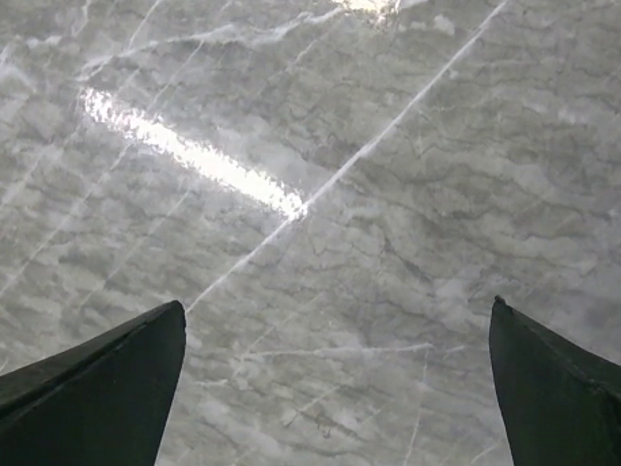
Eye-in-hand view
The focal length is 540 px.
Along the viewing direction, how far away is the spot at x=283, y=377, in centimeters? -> 26.3 centimeters
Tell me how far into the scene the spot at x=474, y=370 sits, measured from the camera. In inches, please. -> 9.2 inches
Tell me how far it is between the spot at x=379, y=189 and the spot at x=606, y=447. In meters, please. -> 0.159 meters
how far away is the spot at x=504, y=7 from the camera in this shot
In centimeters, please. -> 19.5 centimeters
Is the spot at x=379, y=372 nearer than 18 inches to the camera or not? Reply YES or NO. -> YES
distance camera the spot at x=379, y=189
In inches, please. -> 8.9 inches
